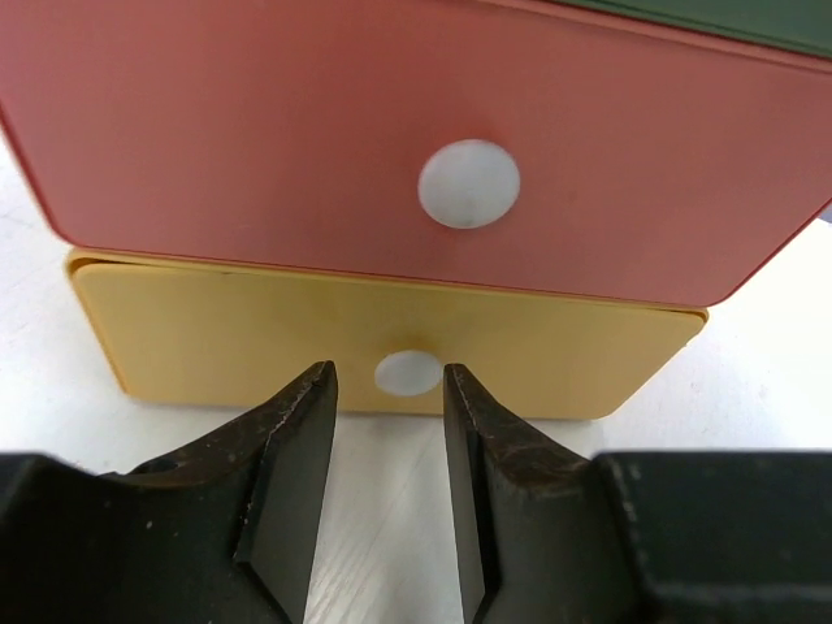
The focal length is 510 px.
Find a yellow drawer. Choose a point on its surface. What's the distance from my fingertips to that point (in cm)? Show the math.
Where the fingertips would meet: pixel (387, 374), depth: about 14.9 cm
Yellow drawer: pixel (198, 334), depth: about 14.8 cm
Ahead = object depth - fingertip depth = 14.8 - 14.9 = -0.1 cm
Right of the fingertips: about -5.5 cm
Down from the fingertips: about -1.2 cm
Straight-line distance = sqrt(ahead^2 + right^2 + down^2) = sqrt((-0.1)^2 + (-5.5)^2 + (-1.2)^2) = 5.6 cm
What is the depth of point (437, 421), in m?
0.20
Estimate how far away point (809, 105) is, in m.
0.10
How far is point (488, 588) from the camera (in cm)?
7.2
